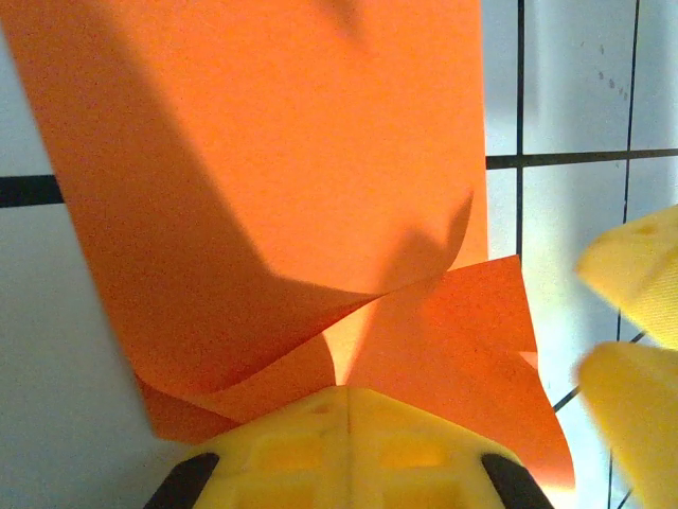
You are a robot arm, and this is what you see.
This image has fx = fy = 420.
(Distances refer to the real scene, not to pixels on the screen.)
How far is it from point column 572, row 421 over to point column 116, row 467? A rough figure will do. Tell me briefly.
Somewhere around 7 inches.
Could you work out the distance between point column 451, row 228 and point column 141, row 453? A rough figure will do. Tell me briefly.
Estimated: 3 inches.
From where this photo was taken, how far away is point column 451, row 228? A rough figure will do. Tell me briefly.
Estimated at 4 inches.
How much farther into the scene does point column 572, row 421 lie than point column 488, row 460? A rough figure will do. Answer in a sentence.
It's 5 inches deeper.
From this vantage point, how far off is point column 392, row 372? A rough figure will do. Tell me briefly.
4 inches.
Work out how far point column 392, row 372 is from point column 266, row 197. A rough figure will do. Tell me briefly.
Approximately 2 inches.
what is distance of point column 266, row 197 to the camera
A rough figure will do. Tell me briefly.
3 inches from the camera.
